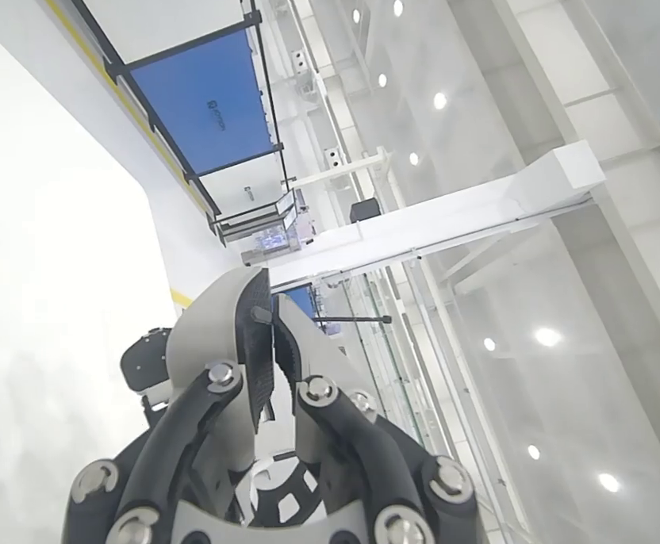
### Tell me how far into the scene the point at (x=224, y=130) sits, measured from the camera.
295.8 centimeters.

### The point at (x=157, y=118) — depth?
I'd estimate 256.8 centimeters.

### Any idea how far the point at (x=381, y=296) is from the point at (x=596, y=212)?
I'd say 282.6 centimeters.

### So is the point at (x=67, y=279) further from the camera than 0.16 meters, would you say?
yes

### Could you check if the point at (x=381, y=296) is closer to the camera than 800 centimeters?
yes

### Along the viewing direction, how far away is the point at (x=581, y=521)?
The depth is 409.6 centimeters.

